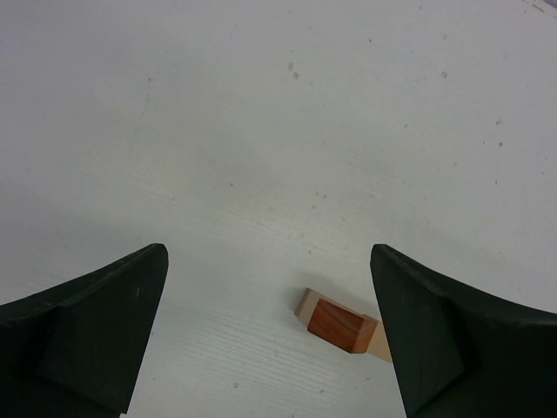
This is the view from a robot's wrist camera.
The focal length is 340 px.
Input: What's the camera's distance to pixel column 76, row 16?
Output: Roughly 0.309 m from the viewpoint.
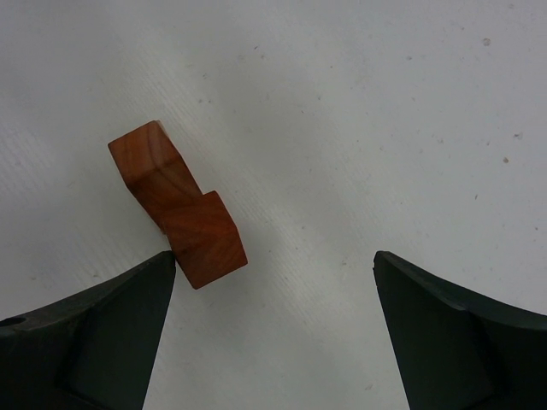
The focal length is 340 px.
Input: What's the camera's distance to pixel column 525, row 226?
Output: Roughly 0.299 m from the viewpoint.
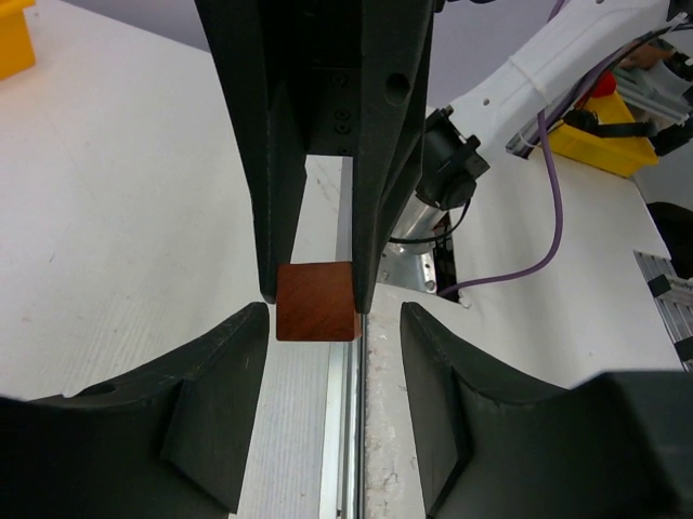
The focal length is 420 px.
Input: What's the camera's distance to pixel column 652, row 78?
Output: Roughly 1.162 m from the viewpoint.
